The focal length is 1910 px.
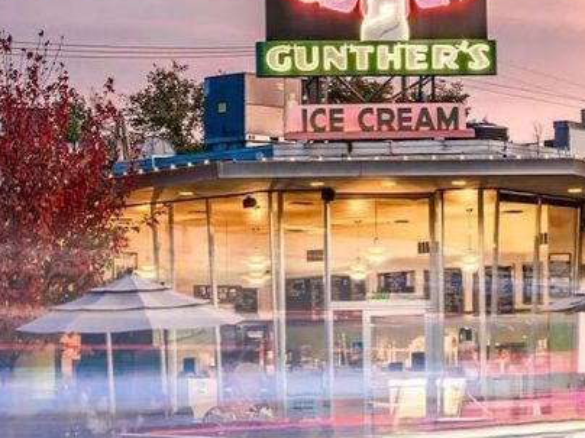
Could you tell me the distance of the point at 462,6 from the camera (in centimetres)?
3586

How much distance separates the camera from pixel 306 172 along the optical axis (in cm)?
3295

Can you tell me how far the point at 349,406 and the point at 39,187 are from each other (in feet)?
23.7

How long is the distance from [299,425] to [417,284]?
458cm

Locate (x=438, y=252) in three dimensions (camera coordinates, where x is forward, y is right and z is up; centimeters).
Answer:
(3527, 269, -62)

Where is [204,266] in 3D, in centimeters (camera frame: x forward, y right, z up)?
(3651, -167, -91)

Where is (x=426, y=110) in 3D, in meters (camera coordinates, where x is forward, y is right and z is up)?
(33.96, 2.39, 1.94)

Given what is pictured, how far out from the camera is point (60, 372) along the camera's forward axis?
3970cm

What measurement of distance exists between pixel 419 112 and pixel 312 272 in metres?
3.75

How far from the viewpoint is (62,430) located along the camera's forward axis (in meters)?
30.7

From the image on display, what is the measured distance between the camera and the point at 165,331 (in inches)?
1456

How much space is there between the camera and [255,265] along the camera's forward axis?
35.8m

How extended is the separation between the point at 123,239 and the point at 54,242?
1.93 metres

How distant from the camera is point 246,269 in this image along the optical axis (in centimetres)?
3591

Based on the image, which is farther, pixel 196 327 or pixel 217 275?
pixel 217 275

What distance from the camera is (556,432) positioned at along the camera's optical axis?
27250 mm

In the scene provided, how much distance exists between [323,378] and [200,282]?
3193 millimetres

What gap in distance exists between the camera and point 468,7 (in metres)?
35.9

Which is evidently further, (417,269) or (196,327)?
(417,269)

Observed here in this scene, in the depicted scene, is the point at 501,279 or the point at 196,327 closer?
the point at 196,327

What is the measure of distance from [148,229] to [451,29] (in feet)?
23.4
